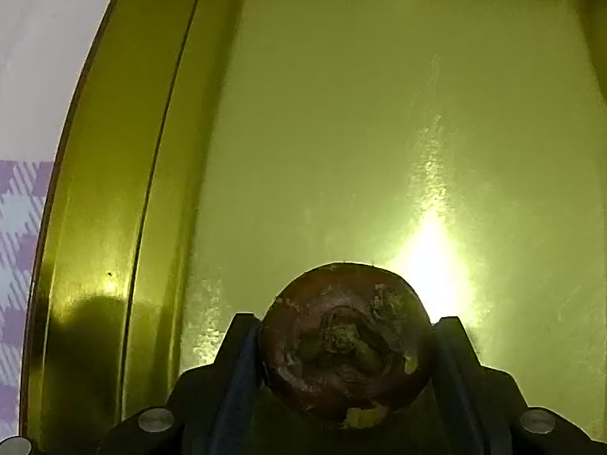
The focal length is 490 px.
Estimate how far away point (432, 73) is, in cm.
15.5
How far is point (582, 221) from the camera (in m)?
0.136
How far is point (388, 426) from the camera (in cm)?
12.0
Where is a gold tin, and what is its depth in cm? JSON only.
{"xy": [89, 172], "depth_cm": 10.8}
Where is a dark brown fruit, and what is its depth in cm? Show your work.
Location: (345, 350)
Edges: (262, 346), (436, 346)
Size in pixels = 436 − 262 = 174 px
True size ≈ 3.9 cm
Depth = focal length × true size ÷ size in pixels = 490 × 3.9 ÷ 174 = 11.0 cm
